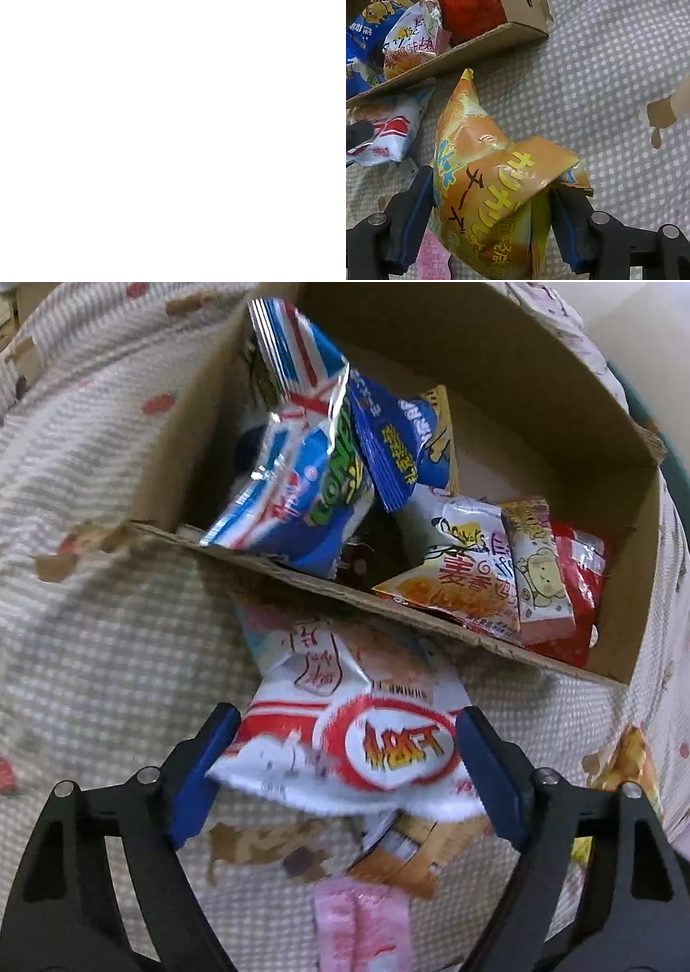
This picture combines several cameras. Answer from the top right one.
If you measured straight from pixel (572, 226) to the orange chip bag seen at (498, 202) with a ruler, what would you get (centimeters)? 2.6 cm
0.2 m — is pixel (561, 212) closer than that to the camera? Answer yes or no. yes
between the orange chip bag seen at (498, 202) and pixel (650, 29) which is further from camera pixel (650, 29)
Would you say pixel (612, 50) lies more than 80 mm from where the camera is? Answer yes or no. yes
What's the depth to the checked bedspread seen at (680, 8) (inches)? 5.9 in
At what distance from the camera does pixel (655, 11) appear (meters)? 0.160 m
